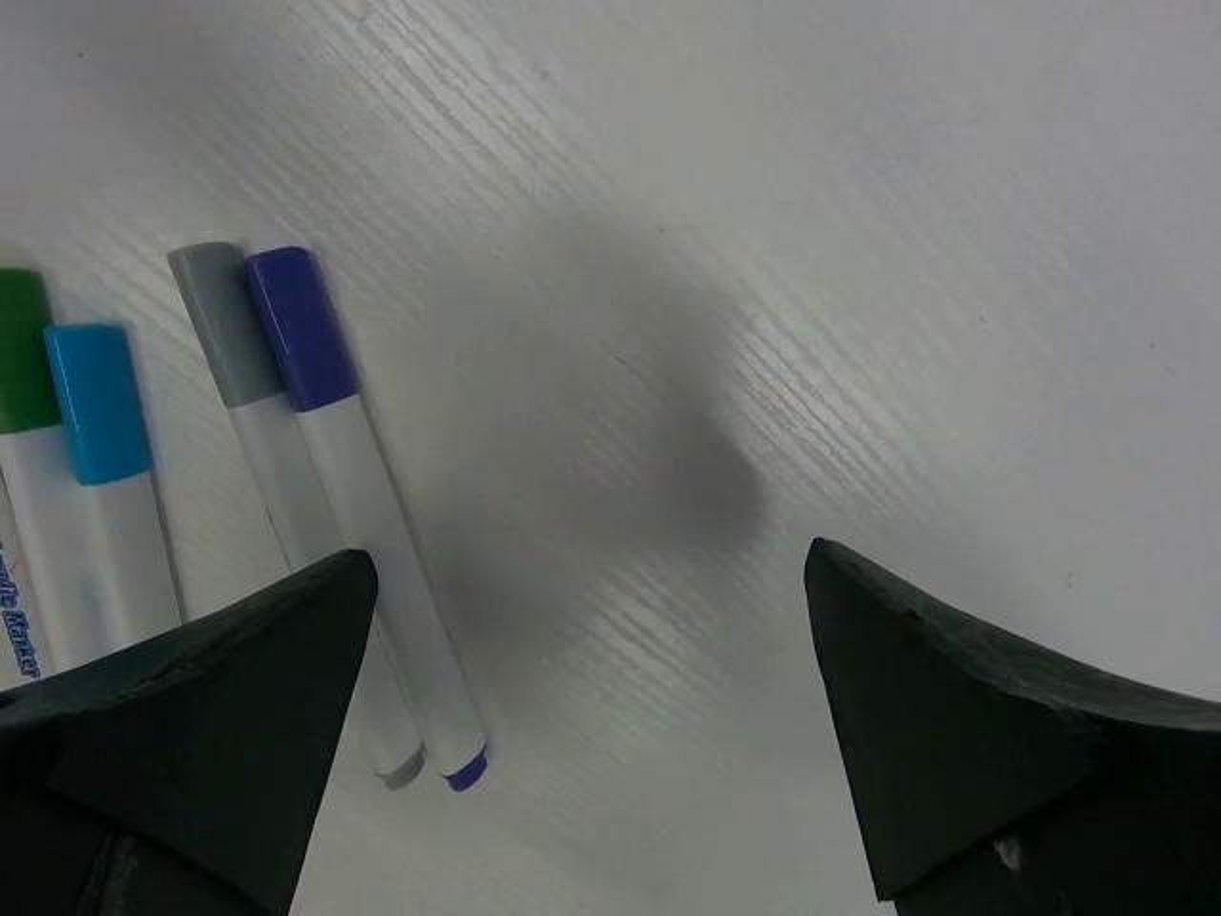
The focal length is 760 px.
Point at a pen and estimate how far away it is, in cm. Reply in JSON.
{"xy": [287, 285], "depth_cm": 14.3}
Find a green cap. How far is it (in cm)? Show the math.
Pixel: (27, 390)
Opposite edges: (30, 271), (30, 430)
Size in pixels = 430 - 271 = 159 px
Real size ≈ 3.0 cm
Distance = focal length * real size / size in pixels = 760 * 3.0 / 159 = 14.3 cm
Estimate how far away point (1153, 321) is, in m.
0.166
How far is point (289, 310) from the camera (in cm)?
14.3
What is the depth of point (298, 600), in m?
0.115
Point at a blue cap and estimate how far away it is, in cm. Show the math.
Pixel: (90, 357)
Opposite edges: (82, 324), (115, 479)
Size in pixels = sqrt((115 - 82)^2 + (479 - 324)^2) = 158 px
Real size ≈ 3.1 cm
Distance = focal length * real size / size in pixels = 760 * 3.1 / 158 = 14.9 cm
